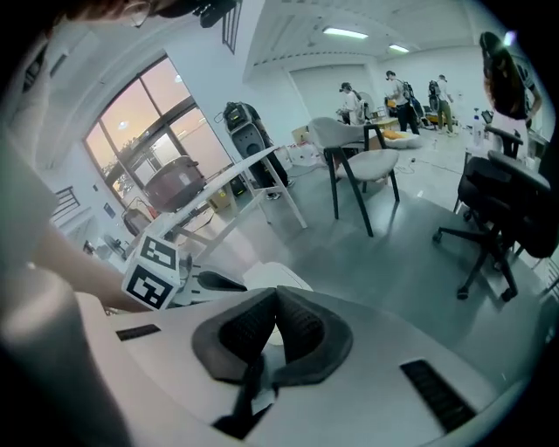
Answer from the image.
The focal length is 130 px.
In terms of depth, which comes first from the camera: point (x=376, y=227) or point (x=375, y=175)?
Point (x=375, y=175).
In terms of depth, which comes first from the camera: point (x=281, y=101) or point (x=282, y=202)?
Point (x=282, y=202).
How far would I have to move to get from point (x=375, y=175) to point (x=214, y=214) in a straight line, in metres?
3.03 m.
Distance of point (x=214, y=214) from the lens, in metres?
2.89 m.
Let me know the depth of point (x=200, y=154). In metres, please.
2.95 m.
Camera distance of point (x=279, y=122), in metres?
2.93 m.
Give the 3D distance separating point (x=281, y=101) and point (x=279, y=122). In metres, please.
0.58 m.
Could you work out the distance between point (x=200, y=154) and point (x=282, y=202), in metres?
2.79 m.
